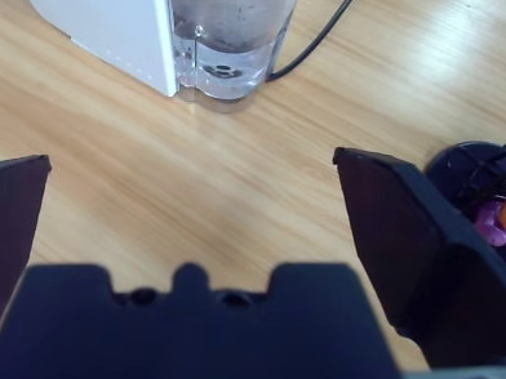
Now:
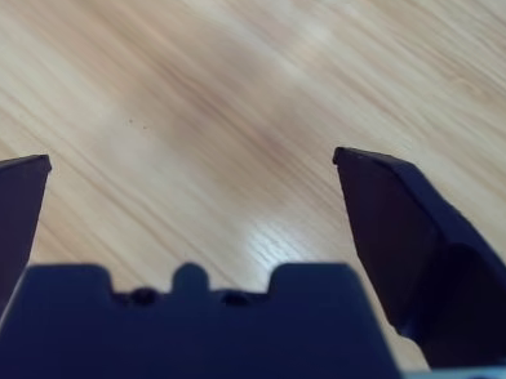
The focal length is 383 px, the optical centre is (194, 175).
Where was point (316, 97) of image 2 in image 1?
[214, 186]
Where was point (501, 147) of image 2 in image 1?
[341, 208]
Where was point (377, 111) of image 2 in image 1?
[256, 192]
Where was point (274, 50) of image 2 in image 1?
[182, 158]
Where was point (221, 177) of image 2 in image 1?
[152, 248]
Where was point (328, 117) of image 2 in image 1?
[224, 199]
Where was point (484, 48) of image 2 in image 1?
[318, 146]
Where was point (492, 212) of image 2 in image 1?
[345, 253]
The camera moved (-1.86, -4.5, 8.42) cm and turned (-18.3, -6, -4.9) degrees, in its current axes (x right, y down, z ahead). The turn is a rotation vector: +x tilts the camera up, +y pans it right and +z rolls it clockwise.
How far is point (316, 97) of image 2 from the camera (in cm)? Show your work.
Match in image 1: (214, 186)
Lens distortion: small
With the camera's turn undone = (214, 186) rotated by (18.3, 6, 4.9) degrees = (261, 63)
Disparity in x = 261 - 316 = -55 px
Pixels from centre = 261 - 194 = 67 px
Depth = (focal length · move right - pixels from centre · move ahead) / disparity = (383 · (-1.86) - 67 · 8.42) / (-55) = (-712.38 - 564.14) / (-55) = -1276.52 / (-55) = 23.2 cm
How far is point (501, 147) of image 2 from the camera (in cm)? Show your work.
Match in image 1: (341, 208)
Lens distortion: small
With the camera's turn undone = (341, 208) rotated by (18.3, 6, 4.9) degrees = (395, 98)
Disparity in x = 395 - 501 = -106 px
Pixels from centre = 395 - 194 = 201 px
Depth = (focal length · move right - pixels from centre · move ahead) / disparity = (383 · (-1.86) - 201 · 8.42) / (-106) = (-712.38 - 1692.42) / (-106) = -2404.8 / (-106) = 22.7 cm
